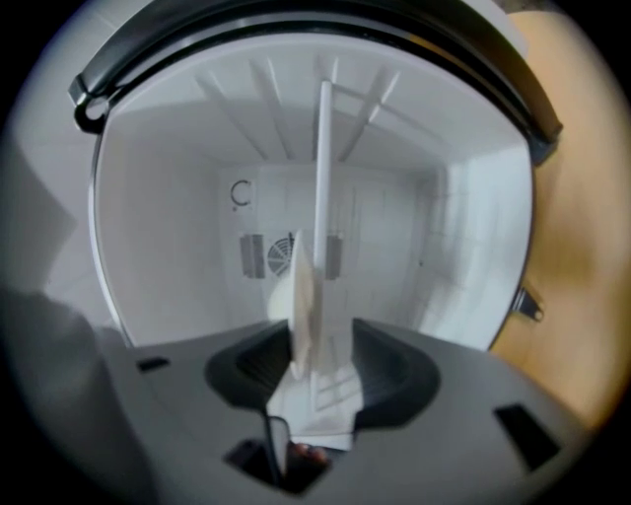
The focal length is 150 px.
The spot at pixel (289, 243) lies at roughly 0.256 meters from the camera.
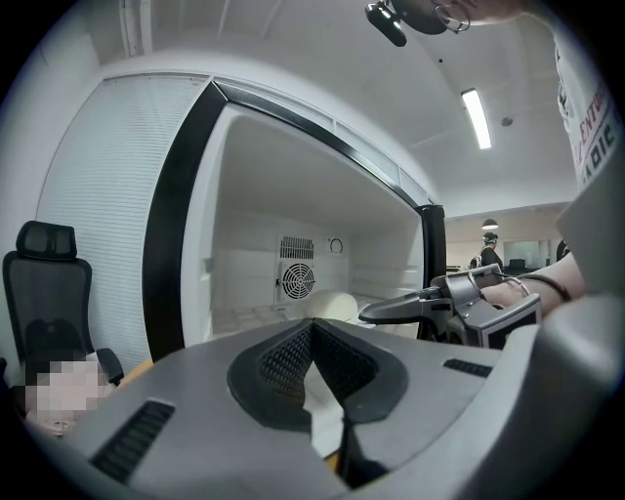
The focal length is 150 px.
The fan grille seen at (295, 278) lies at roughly 0.316 meters from the camera.
